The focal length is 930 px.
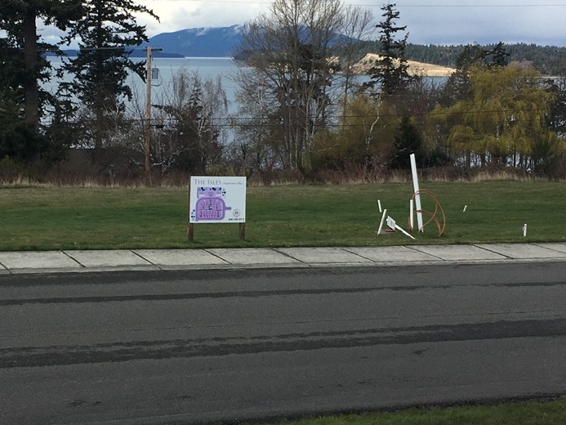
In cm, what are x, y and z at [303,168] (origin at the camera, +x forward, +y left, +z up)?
(4251, -86, 198)

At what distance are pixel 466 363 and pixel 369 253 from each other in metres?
7.53

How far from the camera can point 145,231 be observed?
65.2 feet

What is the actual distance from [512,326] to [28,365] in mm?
6792

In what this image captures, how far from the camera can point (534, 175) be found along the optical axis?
1731 inches

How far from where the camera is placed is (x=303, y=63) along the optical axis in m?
64.3

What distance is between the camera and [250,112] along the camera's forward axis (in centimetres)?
6701

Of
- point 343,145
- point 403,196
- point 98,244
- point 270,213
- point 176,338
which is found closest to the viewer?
point 176,338

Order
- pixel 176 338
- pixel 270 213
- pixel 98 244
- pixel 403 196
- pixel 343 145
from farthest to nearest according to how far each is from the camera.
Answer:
pixel 343 145, pixel 403 196, pixel 270 213, pixel 98 244, pixel 176 338

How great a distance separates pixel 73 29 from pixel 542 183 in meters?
32.8

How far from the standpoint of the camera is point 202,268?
16419 mm

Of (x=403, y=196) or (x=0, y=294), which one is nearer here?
(x=0, y=294)

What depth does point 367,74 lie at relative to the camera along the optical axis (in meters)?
75.5

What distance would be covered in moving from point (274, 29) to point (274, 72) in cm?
288

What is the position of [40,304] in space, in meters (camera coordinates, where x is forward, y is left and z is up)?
(13.04, 3.48, -1.33)

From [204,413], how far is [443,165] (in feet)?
167

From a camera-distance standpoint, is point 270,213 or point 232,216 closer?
point 232,216

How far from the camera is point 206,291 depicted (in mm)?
14533

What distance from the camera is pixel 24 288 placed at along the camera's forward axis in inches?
552

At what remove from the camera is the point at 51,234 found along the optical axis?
18.9 m

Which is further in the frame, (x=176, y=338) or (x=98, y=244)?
(x=98, y=244)

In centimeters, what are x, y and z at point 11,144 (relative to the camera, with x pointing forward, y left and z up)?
(3684, 1109, 279)

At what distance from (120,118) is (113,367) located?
4971 centimetres
